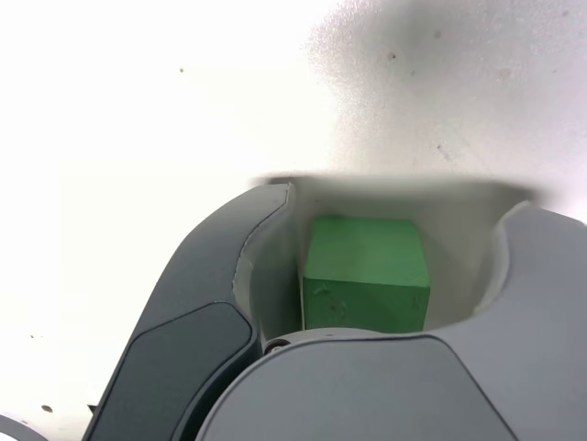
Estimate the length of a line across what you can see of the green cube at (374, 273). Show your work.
Physical size: about 3.9 cm
Edge pixels: (305, 271), (429, 276)
Apparent size = sqrt((429 - 305)^2 + (276 - 271)^2) = 124 px
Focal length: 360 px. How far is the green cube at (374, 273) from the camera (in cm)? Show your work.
Depth = focal length * physical size / apparent size = 360 * 3.9 / 124 = 11.3 cm
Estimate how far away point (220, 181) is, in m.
0.147
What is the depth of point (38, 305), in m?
0.210
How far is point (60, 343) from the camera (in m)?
0.226
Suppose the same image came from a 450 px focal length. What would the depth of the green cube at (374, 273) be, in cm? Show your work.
Depth = focal length * physical size / apparent size = 450 * 3.9 / 124 = 14.2 cm
